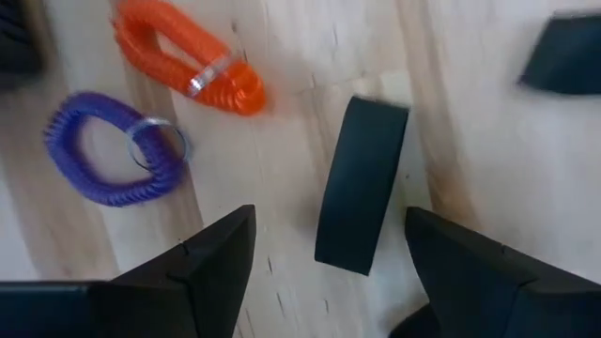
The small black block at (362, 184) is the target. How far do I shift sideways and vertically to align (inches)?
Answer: 0.4 right, then 0.7 up
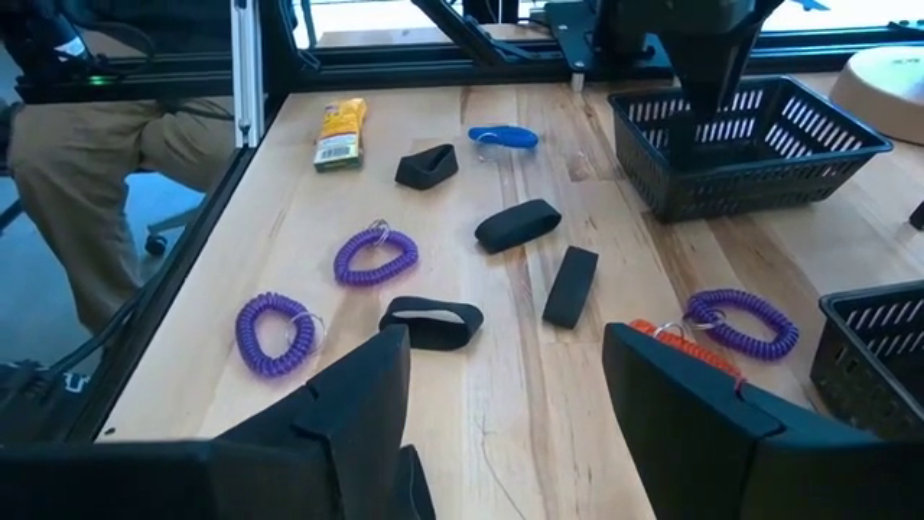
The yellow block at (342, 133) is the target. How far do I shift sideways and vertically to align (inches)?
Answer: 4.8 left, then 0.6 up
